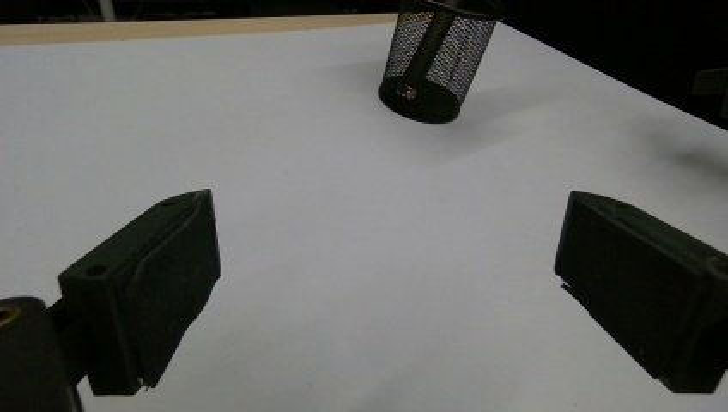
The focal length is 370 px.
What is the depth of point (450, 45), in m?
0.297
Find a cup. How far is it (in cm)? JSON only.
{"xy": [438, 54], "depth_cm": 30.2}
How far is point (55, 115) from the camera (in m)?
0.249
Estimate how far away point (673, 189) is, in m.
0.349
